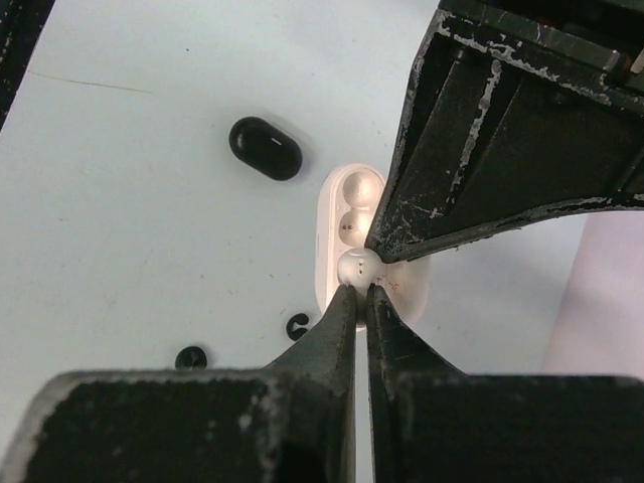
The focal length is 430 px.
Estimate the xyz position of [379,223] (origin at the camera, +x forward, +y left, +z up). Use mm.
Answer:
(149, -20, 6)

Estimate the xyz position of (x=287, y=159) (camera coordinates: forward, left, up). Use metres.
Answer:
(0.380, 0.029, 0.071)

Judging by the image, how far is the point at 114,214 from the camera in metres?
0.344

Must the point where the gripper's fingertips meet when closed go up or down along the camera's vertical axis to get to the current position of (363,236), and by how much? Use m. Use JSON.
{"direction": "up", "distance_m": 0.019}

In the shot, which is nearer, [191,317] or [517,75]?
[517,75]

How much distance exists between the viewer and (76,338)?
34.4 cm

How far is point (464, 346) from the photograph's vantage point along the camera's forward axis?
555 mm

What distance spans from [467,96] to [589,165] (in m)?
0.037

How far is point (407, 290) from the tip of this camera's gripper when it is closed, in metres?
0.017

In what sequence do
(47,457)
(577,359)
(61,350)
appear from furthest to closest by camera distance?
(577,359)
(61,350)
(47,457)

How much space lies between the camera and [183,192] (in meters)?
0.366

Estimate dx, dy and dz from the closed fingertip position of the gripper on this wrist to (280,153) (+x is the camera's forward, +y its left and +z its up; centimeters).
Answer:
(22.7, 4.9, 9.3)

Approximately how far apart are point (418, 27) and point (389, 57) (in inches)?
2.04

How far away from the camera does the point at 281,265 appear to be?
0.414 metres

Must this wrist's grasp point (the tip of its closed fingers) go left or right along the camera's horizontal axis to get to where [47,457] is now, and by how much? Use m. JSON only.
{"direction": "left", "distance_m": 0.034}

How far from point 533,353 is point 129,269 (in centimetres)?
57.1

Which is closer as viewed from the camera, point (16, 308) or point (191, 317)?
point (16, 308)

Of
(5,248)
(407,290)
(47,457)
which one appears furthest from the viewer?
(5,248)

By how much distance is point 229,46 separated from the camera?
1.204 ft

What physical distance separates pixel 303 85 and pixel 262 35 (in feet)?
0.174

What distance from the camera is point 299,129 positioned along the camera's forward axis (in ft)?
1.329

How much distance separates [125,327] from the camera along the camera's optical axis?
358 millimetres

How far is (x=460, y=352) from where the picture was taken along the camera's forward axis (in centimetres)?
55.2

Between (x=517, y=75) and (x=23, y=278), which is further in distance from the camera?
(x=23, y=278)

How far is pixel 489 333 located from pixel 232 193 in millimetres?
399

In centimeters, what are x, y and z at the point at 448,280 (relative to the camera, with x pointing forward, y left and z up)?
(52.3, -15.7, -4.8)

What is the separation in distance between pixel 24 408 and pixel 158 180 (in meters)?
0.192
